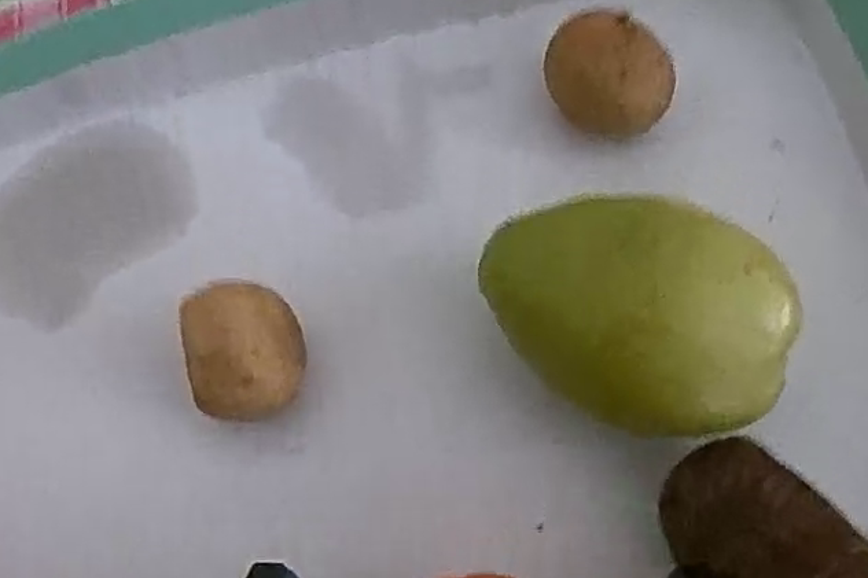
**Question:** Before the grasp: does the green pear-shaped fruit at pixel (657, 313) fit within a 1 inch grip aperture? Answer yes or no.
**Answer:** no

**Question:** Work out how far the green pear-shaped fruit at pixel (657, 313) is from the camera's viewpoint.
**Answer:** approx. 12.0 centimeters

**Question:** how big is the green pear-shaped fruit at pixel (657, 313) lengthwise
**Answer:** approx. 5.1 centimeters

